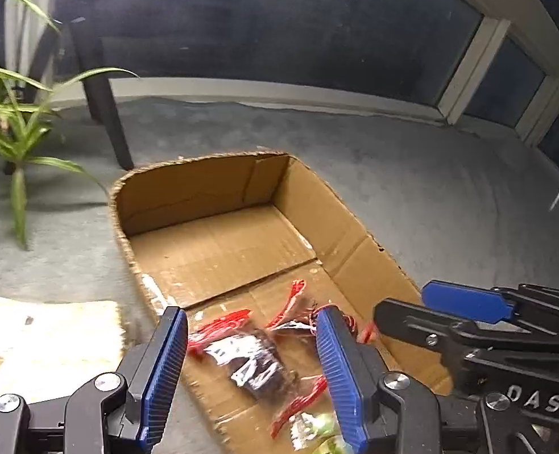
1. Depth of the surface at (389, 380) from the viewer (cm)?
7.6 cm, roughly.
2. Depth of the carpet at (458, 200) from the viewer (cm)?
51.8 cm, roughly.
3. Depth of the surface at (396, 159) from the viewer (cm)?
53.2 cm, roughly.
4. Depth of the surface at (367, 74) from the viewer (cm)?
61.7 cm, roughly.
